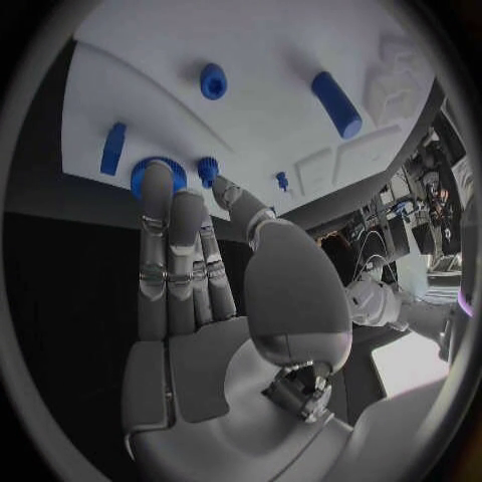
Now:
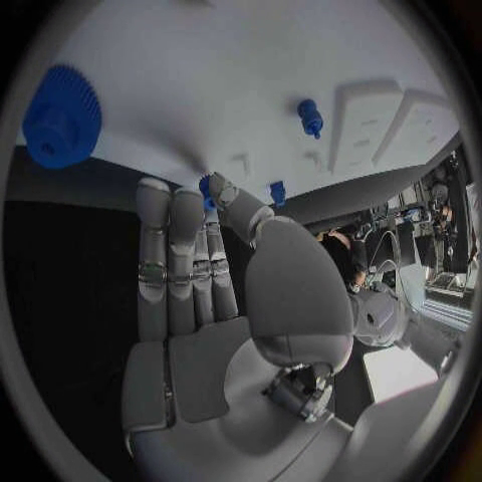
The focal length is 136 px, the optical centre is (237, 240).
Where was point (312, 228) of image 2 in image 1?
[310, 234]
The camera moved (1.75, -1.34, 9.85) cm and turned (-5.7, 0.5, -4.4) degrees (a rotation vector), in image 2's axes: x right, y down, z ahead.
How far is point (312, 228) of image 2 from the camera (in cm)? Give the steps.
In image 1: (310, 234)
Lens distortion: too large to triangulate
Estimated depth ≈ 113.5 cm
